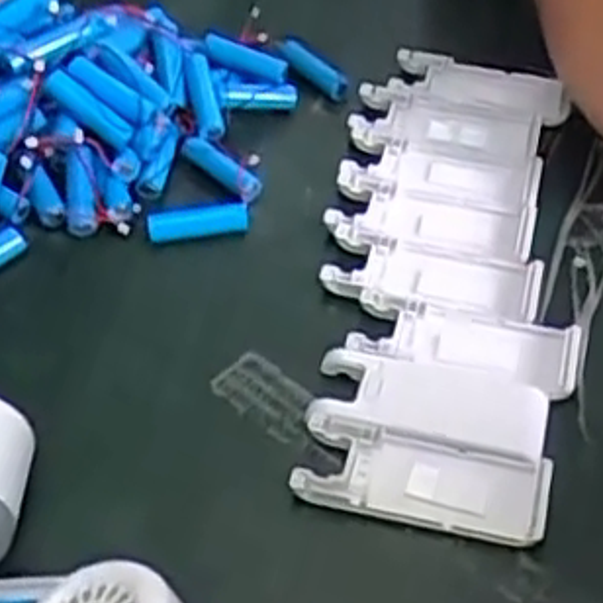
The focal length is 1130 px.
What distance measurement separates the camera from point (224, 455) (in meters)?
0.500

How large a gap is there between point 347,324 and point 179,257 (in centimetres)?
10.1

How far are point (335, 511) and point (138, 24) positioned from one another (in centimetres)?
30.9

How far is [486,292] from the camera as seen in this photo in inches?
21.94

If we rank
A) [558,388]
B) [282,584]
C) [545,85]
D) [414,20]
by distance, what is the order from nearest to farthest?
[282,584]
[558,388]
[545,85]
[414,20]

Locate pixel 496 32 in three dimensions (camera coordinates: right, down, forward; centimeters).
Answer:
(14.3, -19.8, 81.9)

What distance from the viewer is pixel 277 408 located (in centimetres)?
51.4

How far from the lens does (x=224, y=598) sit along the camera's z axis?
0.450 metres

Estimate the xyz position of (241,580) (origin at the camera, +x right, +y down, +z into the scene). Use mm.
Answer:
(-23, 110, 456)

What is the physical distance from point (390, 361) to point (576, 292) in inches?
4.60

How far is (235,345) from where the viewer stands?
542 millimetres

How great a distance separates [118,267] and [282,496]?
0.164 m

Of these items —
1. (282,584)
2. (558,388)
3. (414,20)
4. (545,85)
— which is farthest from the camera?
(414,20)

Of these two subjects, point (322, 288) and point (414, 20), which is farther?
point (414, 20)

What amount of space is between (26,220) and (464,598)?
0.294 metres

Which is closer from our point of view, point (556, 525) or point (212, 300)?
point (556, 525)

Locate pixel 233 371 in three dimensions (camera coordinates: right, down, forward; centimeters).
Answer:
(-3.1, 3.2, 52.6)

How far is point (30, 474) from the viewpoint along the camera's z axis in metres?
0.467

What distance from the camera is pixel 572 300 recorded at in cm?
56.3

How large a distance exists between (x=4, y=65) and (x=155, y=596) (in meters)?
0.318

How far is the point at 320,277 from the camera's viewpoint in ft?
1.834

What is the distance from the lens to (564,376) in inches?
20.24

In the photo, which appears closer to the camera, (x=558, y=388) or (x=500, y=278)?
(x=558, y=388)
